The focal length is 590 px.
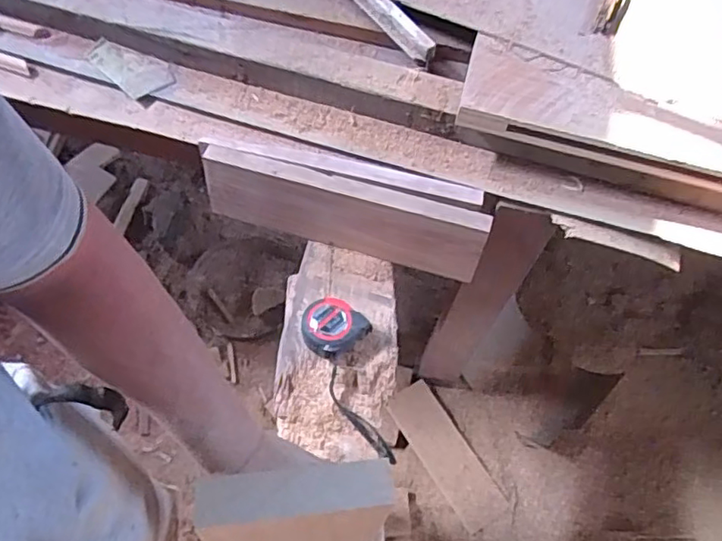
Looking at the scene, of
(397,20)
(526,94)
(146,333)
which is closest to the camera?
(146,333)

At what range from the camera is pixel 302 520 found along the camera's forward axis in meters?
0.321

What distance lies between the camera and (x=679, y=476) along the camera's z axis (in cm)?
137.7

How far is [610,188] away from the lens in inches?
31.59

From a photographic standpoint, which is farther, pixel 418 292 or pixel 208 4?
pixel 418 292

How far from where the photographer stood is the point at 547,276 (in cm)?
163.7

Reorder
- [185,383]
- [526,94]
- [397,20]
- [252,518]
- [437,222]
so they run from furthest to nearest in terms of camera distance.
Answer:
[397,20]
[526,94]
[437,222]
[185,383]
[252,518]

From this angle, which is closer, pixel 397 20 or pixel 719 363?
pixel 397 20

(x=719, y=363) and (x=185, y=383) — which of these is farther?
(x=719, y=363)

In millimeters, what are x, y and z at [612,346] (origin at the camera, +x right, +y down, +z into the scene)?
(662, 201, 1553)

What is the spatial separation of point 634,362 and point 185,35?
1.316 m

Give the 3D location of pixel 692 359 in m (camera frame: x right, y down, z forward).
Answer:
(0.872, 0.234, 1.550)

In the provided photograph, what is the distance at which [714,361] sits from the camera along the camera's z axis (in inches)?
61.15

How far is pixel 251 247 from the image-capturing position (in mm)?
1629

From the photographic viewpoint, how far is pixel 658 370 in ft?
5.001

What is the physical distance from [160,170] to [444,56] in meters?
1.134

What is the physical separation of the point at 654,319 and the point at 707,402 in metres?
0.243

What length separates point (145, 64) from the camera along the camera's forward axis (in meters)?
0.855

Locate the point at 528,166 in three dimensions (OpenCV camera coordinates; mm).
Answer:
(230, -143, 809)

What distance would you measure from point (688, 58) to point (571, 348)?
0.883 metres

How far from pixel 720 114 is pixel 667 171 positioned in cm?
12.4

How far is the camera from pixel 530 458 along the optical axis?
1377mm

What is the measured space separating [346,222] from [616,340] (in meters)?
1.100
